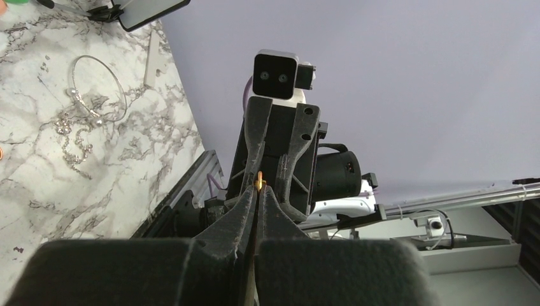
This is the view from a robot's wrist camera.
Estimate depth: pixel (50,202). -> around 31.5 cm
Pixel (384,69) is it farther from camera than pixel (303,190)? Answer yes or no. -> yes
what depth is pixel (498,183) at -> around 78.7 cm
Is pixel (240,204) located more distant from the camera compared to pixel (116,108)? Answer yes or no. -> no
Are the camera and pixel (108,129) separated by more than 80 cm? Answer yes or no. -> no
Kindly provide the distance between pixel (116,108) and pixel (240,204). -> around 43.4 cm
